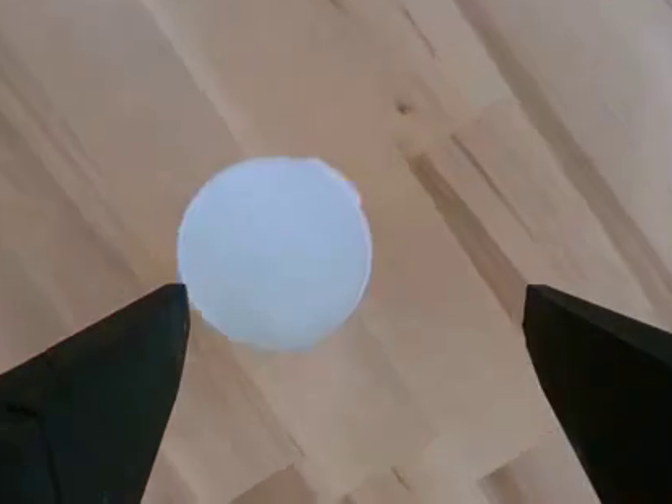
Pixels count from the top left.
Grasp planning: width of the white cap?
Answer: Roughly 4.4 cm.
